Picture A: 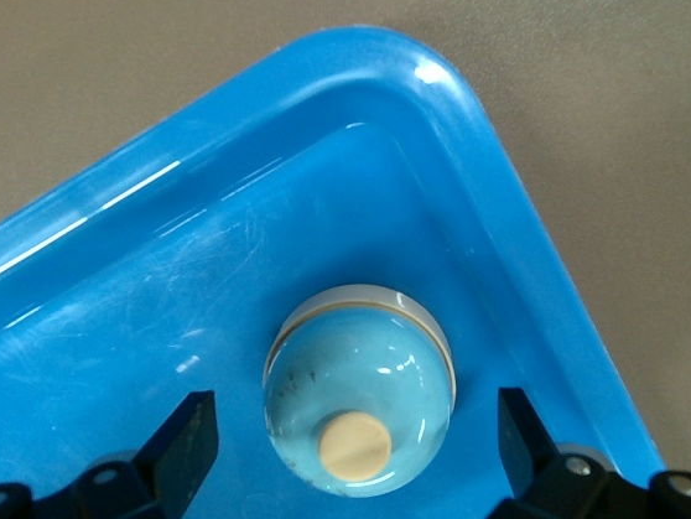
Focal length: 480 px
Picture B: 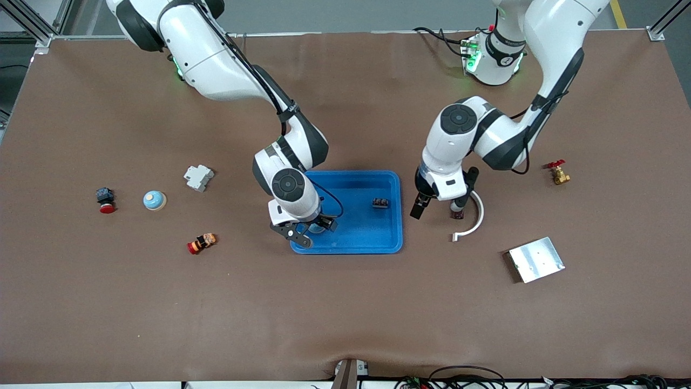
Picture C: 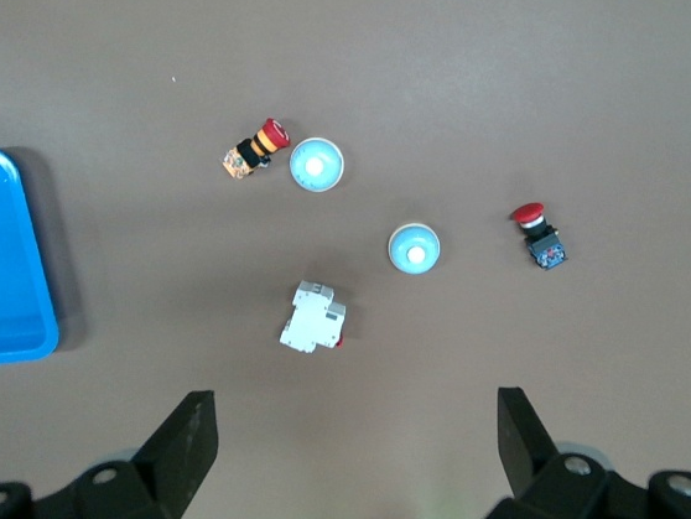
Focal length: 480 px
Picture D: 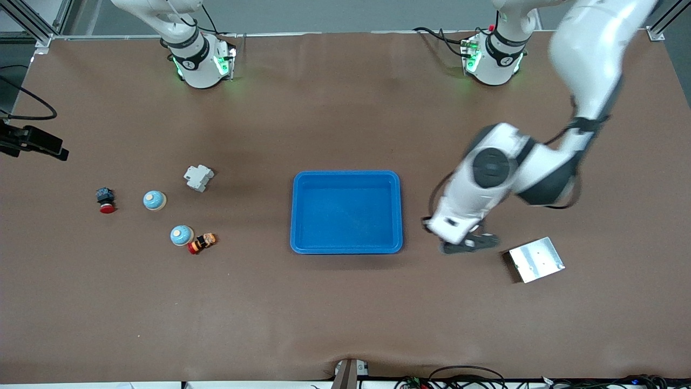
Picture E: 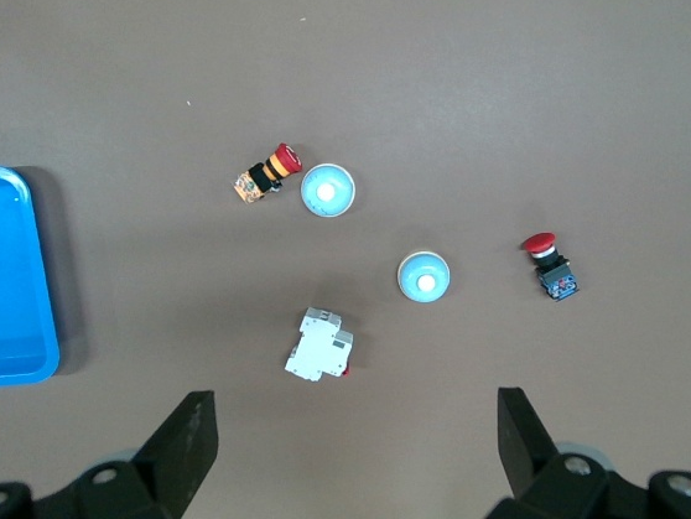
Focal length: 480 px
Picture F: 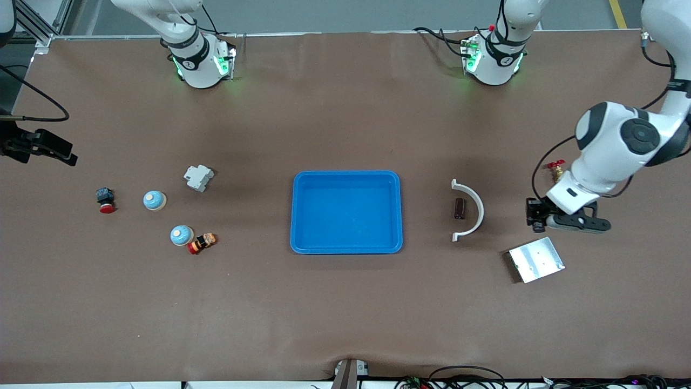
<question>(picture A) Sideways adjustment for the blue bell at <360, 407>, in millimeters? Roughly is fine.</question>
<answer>3 millimeters to the right</answer>
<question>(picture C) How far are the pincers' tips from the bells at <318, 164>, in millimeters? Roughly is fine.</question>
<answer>403 millimeters</answer>
